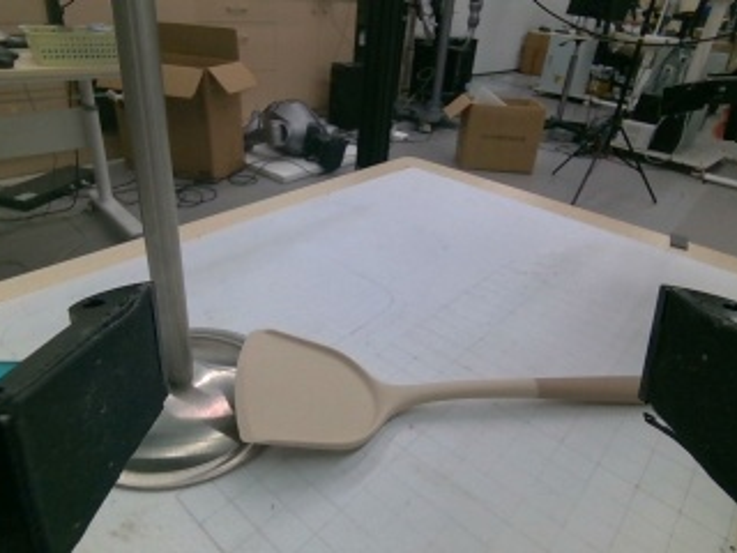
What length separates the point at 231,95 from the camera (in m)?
2.291

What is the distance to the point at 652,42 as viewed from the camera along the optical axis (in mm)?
3207

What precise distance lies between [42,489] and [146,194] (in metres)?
0.227

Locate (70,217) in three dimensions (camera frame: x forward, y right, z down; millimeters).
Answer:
(1938, -1186, -234)

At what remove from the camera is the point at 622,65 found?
3592mm

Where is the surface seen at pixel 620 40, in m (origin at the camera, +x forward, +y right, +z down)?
(3.359, 1.676, -1.573)

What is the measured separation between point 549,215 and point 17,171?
7.817ft

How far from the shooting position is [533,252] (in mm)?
583

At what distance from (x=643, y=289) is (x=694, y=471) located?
248 millimetres

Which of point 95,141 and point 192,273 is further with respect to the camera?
point 95,141

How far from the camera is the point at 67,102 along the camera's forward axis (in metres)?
2.047

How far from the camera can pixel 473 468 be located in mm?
311

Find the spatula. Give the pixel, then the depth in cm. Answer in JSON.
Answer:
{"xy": [325, 399], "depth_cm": 32.6}

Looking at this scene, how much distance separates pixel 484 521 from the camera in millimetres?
281

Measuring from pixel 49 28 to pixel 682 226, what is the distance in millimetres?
2666

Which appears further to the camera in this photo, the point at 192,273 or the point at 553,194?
the point at 553,194

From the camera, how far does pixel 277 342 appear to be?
1.165 feet

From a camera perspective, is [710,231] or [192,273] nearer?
[192,273]
